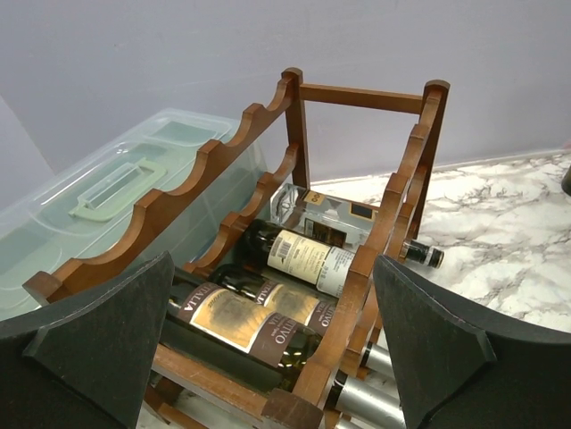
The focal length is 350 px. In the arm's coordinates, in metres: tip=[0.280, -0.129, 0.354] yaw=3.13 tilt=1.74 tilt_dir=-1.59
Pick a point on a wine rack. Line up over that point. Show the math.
Wine rack: pixel (314, 389)
Going straight down, the gripper lands at: (295, 407)
Error right in the picture ≈ 0.015 m
Error up in the picture ≈ -0.019 m, after correcting for the viewing angle (in raw pixels, the point is above the landing spot)
Picture right, in the arm's axes = (cos(yaw), sin(yaw)) = (cos(3.13), sin(3.13)) = (-1.000, 0.012)
Picture up, in the arm's axes = (-sin(yaw), cos(yaw)) = (-0.012, -1.000)
Move = error right × picture right + error up × picture up = 0.015 × (-1.000, 0.012) + (-0.019) × (-0.012, -1.000) = (-0.015, 0.019) m
New position = tip + move = (0.280, -0.129) + (-0.015, 0.019) = (0.265, -0.110) m
Length of the move = √((-0.015)² + 0.019²) = 0.024 m
Lined up before the move (within 0.02 m)? 0.024 ≥ 0.02, so no
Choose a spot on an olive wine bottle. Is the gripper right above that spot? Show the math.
Olive wine bottle: pixel (319, 264)
Going straight down, the gripper lands at: (295, 407)
Error right in the picture ≈ 0.031 m
Error up in the picture ≈ 0.227 m
Picture right, in the arm's axes = (cos(yaw), sin(yaw)) = (cos(3.13), sin(3.13)) = (-1.000, 0.012)
Picture up, in the arm's axes = (-sin(yaw), cos(yaw)) = (-0.012, -1.000)
Move = error right × picture right + error up × picture up = 0.031 × (-1.000, 0.012) + 0.227 × (-0.012, -1.000) = (-0.034, -0.227) m
New position = tip + move = (0.280, -0.129) + (-0.034, -0.227) = (0.246, -0.356) m
Length of the move = √((-0.034)² + (-0.227)²) = 0.230 m
Lined up (within 0.02 m)? 0.230 ≥ 0.02, so no
